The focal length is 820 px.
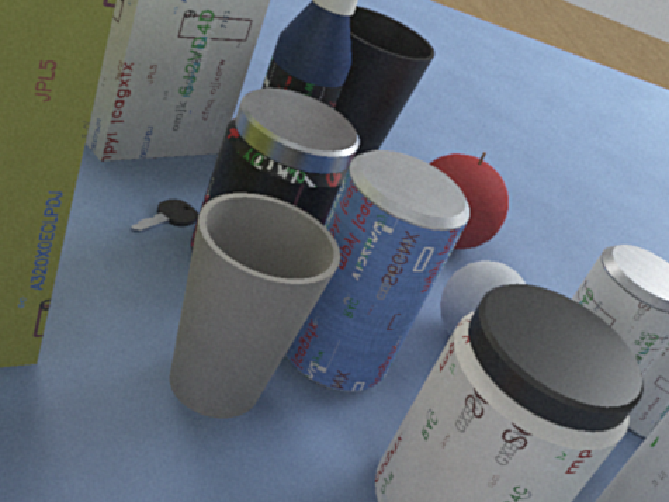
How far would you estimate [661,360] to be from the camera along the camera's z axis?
19.14 inches

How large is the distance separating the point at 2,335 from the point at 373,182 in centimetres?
18.0

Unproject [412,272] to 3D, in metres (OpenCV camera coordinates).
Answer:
(0.039, 0.010, 0.404)

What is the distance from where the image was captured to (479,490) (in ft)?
1.118

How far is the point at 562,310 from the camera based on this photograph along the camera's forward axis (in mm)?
366

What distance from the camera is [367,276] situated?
1.330ft

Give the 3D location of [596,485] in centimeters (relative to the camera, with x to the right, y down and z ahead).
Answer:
(15.3, 13.7, 46.2)

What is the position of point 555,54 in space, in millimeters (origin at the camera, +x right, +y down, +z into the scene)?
(335, -299, 1216)

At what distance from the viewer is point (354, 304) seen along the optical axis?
1.362ft

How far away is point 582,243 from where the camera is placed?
0.717 metres

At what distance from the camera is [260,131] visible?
438 millimetres

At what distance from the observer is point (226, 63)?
22.20 inches

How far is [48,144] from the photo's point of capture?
0.325 m
